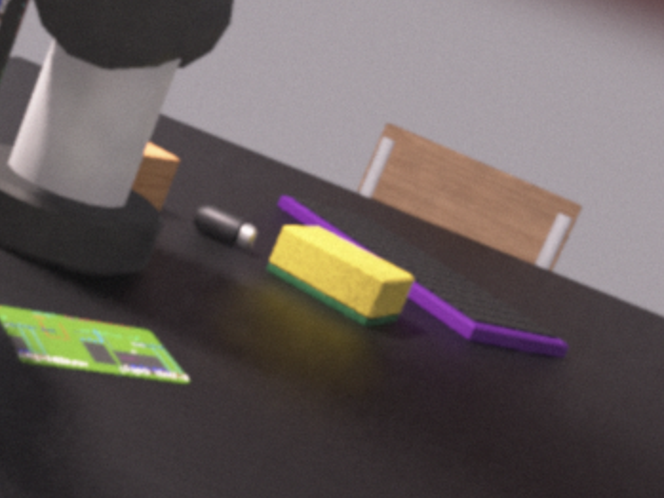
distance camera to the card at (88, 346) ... 43 cm.
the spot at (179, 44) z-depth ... 49 cm.
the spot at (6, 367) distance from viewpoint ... 38 cm.
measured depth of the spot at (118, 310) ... 49 cm.
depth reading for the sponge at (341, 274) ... 67 cm.
